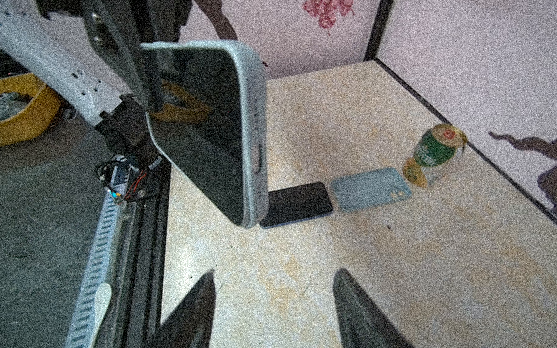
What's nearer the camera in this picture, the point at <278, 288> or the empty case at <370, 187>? The point at <278, 288>.
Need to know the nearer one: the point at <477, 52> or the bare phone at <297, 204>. The bare phone at <297, 204>.
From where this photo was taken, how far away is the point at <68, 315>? 32.1 cm.
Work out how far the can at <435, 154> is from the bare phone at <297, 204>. 25.9 cm.
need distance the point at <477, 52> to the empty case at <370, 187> 39.9 cm.
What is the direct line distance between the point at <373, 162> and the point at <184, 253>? 43.3 cm.
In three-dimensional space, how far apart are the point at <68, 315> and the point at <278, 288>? 32.4 cm.
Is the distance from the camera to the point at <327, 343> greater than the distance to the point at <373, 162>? No.
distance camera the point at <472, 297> 33.2 cm.
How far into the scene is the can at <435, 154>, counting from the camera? 37.0 cm.
